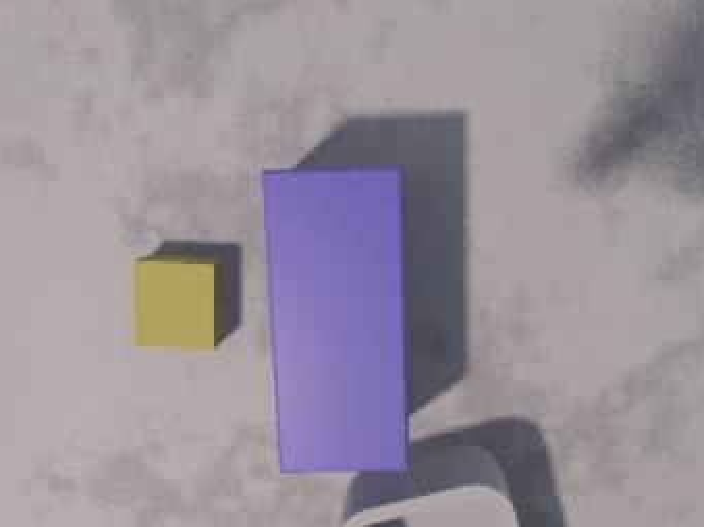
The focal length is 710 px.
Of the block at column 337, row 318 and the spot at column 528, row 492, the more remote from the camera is the spot at column 528, row 492.
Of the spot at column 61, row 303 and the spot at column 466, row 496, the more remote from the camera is the spot at column 61, row 303.
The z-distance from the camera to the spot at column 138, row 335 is 26.7 centimetres.
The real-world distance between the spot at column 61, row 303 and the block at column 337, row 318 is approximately 12.5 centimetres.
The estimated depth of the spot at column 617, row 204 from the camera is 26.4 centimetres.
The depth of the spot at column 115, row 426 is 29.0 centimetres.
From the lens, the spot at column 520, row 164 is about 26.6 centimetres away.
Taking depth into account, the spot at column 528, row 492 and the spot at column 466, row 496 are 5.0 centimetres apart.
